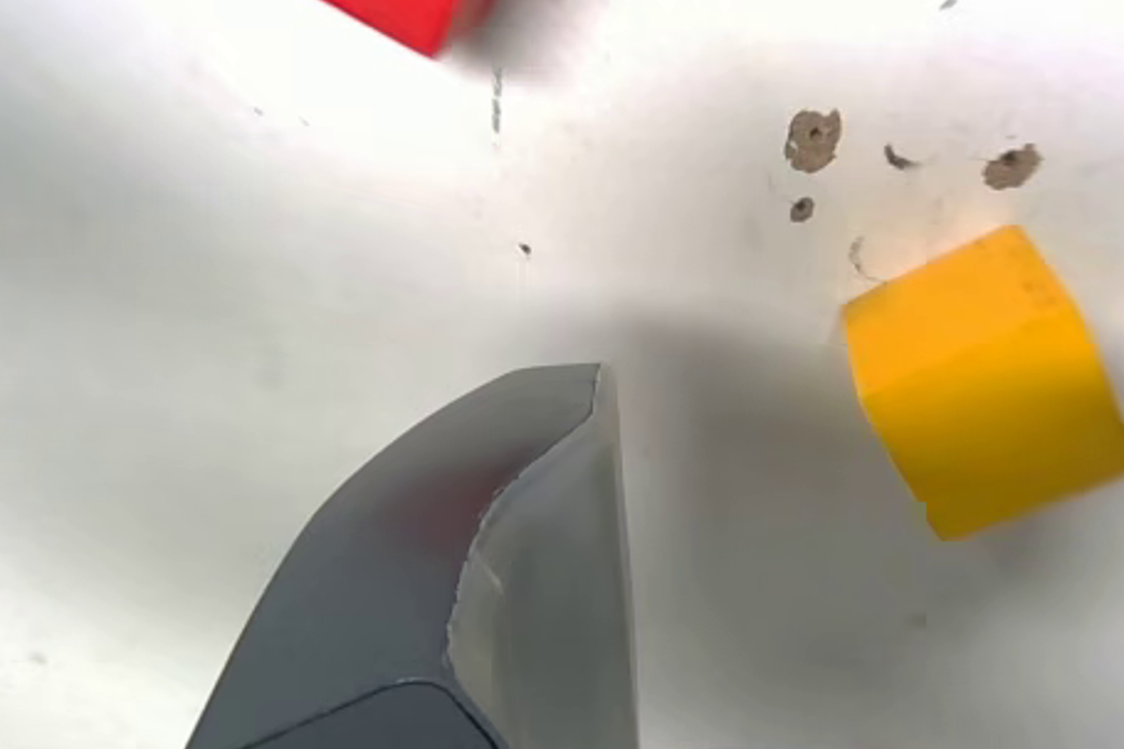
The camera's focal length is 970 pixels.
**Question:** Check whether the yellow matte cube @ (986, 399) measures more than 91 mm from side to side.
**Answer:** No

